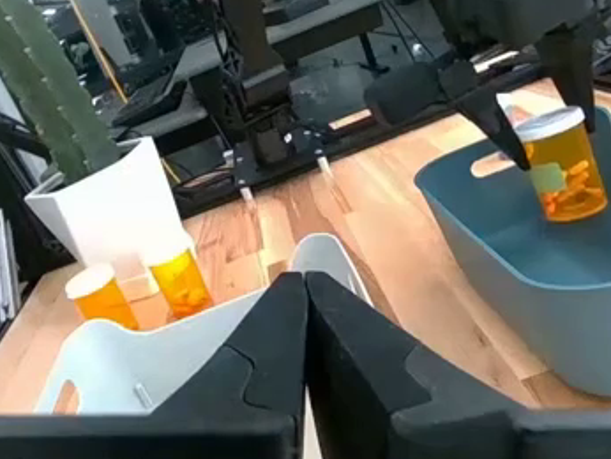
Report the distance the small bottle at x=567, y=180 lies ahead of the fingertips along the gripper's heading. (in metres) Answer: 0.257 m
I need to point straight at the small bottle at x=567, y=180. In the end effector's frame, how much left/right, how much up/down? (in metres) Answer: right: 0.193 m, down: 0.067 m
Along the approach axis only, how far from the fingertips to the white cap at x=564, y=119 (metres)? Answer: 0.264 m
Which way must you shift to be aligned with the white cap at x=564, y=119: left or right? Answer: right
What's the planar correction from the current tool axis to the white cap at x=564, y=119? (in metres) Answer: right: 0.186 m, down: 0.027 m
